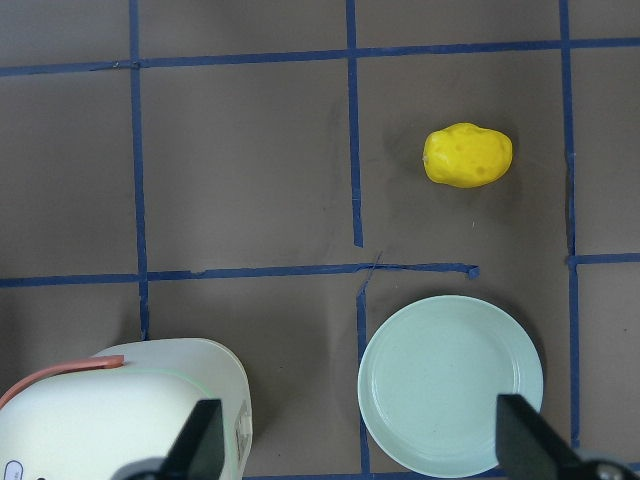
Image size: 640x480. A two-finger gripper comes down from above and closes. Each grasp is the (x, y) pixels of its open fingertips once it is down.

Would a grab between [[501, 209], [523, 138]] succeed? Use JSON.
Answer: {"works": false, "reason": "slips"}

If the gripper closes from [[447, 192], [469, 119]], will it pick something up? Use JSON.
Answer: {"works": true}

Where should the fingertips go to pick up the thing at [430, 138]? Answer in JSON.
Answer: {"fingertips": [[454, 196], [474, 118]]}

